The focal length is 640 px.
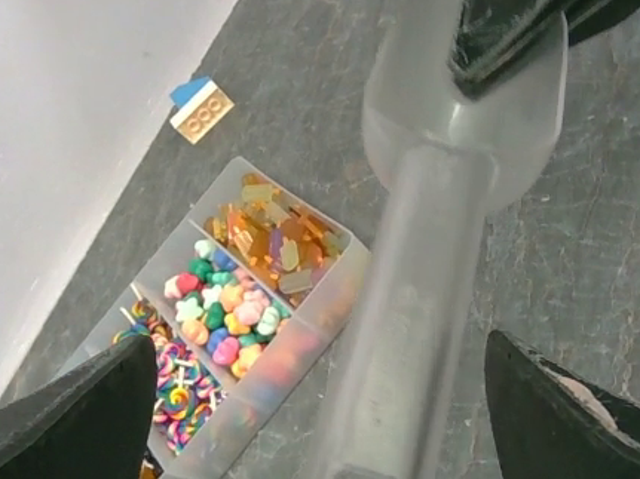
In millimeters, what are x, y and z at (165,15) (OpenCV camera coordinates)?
(-183, -265, 772)

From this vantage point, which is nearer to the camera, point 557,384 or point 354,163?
point 557,384

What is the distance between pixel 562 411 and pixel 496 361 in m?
0.039

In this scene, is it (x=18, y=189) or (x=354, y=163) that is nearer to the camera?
(x=354, y=163)

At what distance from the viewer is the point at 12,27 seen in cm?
65.1

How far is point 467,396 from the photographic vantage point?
1.379 feet

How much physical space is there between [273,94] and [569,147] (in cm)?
32.4

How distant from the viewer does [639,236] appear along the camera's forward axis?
412 mm

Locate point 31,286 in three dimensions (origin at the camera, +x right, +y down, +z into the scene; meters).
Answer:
(-0.320, 0.053, 0.714)

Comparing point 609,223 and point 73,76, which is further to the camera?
point 73,76

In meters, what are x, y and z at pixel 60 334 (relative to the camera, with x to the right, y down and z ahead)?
(-0.275, 0.101, 0.678)

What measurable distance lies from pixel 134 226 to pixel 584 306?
47.5 centimetres

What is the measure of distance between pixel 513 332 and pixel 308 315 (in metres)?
0.143

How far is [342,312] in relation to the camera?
0.484 metres

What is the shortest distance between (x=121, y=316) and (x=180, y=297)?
0.055 m

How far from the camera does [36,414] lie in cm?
9.6

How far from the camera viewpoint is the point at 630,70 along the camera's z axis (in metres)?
0.475

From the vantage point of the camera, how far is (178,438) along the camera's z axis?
0.487 meters

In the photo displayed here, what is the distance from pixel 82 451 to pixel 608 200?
41.0 cm

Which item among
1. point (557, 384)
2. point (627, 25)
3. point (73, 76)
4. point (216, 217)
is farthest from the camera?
point (73, 76)

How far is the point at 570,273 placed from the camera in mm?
424

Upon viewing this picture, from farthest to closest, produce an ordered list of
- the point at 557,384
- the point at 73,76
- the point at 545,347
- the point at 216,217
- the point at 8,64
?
1. the point at 73,76
2. the point at 8,64
3. the point at 216,217
4. the point at 545,347
5. the point at 557,384

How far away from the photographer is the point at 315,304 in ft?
1.521
